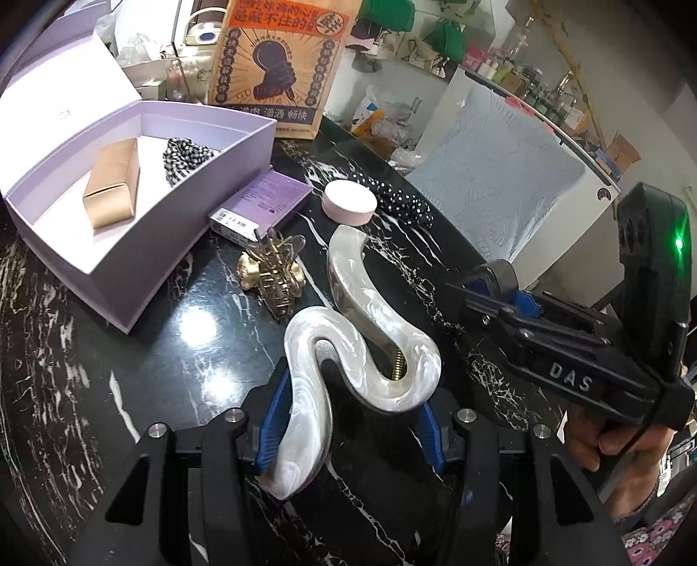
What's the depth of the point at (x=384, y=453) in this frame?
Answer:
approximately 13.9 cm
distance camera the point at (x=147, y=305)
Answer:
approximately 14.2 cm
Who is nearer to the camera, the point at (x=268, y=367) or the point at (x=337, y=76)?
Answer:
the point at (x=268, y=367)
